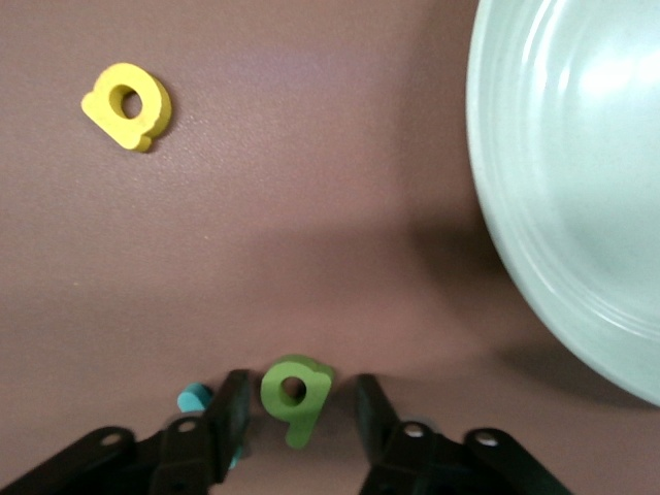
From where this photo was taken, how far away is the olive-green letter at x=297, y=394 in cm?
about 15.3 centimeters
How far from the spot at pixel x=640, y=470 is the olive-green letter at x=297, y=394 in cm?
about 13.5 centimeters
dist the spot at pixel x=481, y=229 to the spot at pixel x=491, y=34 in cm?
about 6.3 centimeters
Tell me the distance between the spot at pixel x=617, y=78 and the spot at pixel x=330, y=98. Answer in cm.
about 9.5 centimeters
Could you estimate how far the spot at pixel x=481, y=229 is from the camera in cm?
about 14.2 centimeters
